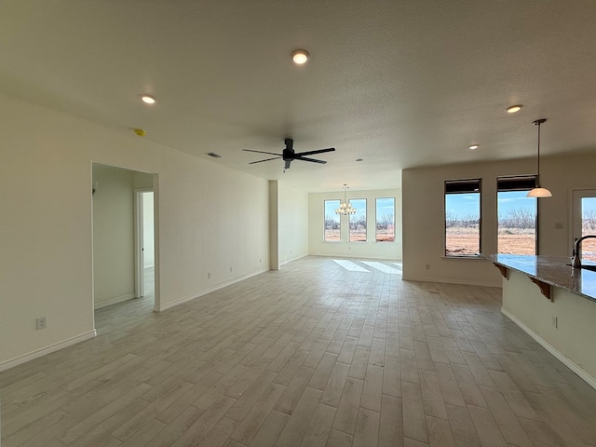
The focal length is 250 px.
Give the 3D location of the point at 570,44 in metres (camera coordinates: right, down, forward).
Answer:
(1.99, -1.31, 1.83)

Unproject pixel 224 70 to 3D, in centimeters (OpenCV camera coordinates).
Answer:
(-62, -131, 214)

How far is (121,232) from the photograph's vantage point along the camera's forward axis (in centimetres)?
471

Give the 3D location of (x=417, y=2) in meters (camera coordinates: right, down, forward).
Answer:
(0.71, -1.32, 1.49)

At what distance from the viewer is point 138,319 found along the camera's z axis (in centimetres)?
378

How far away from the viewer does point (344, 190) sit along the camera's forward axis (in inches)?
399

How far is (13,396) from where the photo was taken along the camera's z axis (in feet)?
6.95

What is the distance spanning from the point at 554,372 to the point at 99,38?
475 cm

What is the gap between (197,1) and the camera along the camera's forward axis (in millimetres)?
1486

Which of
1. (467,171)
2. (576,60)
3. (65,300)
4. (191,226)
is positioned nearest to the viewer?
(576,60)

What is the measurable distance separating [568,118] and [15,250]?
656 cm

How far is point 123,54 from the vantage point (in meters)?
1.93

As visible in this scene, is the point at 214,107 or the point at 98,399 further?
the point at 214,107

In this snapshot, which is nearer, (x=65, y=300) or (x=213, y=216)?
(x=65, y=300)

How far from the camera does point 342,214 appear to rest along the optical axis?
33.3 feet

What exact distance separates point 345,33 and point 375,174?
5.51 meters

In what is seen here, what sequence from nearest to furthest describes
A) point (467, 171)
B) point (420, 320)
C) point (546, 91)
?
point (546, 91) < point (420, 320) < point (467, 171)

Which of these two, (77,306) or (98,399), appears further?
(77,306)

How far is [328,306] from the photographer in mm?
4316

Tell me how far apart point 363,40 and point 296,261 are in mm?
8018

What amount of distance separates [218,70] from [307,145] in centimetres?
225

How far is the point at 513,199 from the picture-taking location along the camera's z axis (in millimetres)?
5539

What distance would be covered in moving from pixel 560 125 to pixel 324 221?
785cm
